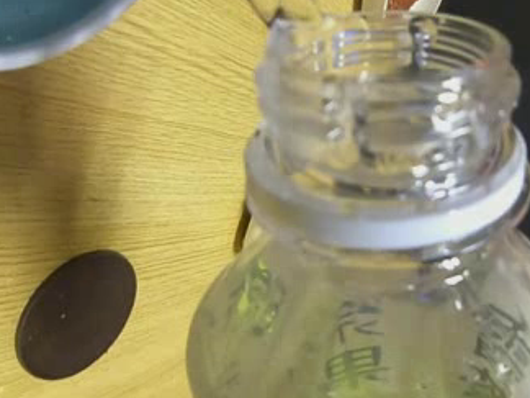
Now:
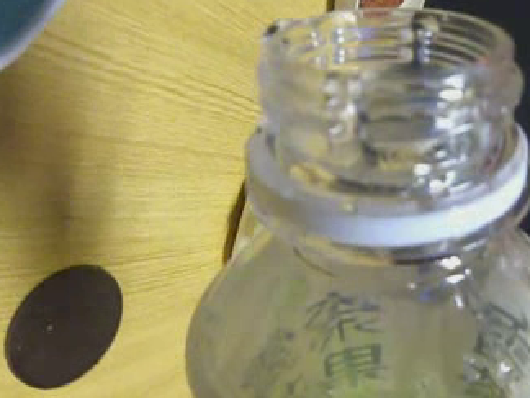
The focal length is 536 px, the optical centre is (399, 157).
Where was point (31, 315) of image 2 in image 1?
[45, 302]
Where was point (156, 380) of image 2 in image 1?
[165, 367]
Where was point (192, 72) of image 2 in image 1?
[226, 53]
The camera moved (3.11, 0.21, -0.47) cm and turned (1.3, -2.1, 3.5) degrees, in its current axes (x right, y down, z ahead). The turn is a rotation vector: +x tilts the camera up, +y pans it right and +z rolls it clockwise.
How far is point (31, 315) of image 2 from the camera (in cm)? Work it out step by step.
Same point in image 1: (45, 302)
Lens distortion: too large to triangulate
Depth by eye ~ 21.7 cm
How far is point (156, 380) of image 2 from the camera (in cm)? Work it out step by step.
Same point in image 1: (165, 367)
Lens distortion: too large to triangulate
Depth by eye ~ 37.1 cm
